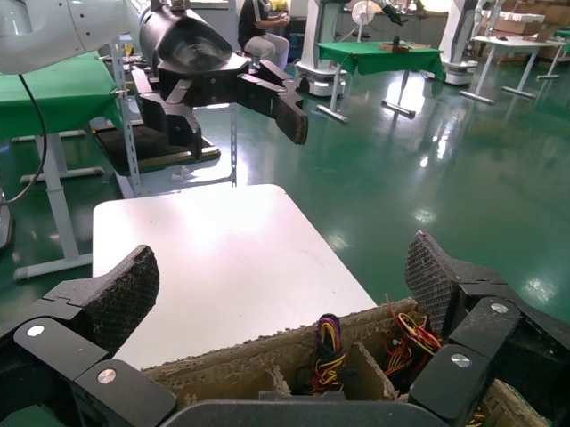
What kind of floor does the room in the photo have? The room has a shiny green floor.
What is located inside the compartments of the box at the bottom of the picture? Bundles of colored wires
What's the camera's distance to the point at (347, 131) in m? 3.75
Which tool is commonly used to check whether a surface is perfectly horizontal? A spirit level
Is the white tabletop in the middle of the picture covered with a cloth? No, the white tabletop is bare.
